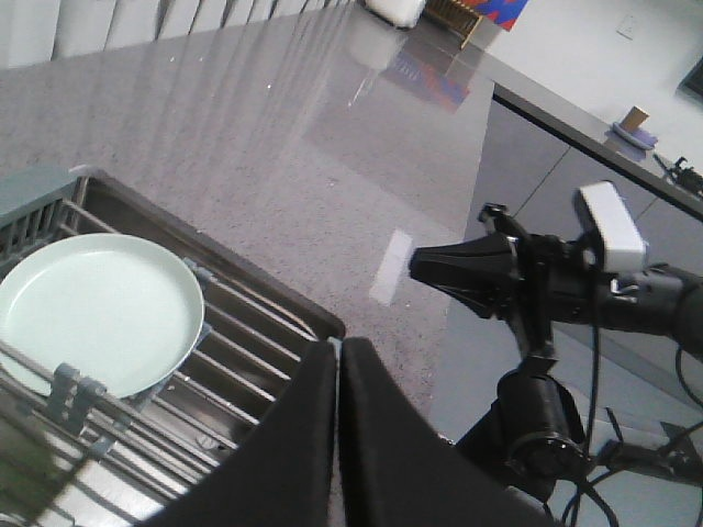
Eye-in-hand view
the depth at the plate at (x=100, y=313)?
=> about 45.7 cm
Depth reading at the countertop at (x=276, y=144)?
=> about 81.7 cm
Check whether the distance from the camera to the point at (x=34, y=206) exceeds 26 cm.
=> yep
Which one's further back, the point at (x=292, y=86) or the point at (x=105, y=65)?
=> the point at (x=292, y=86)
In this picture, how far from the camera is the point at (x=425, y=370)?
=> about 58.7 cm
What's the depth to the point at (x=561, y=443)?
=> about 47.6 cm
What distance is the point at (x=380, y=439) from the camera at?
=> about 7.7 cm
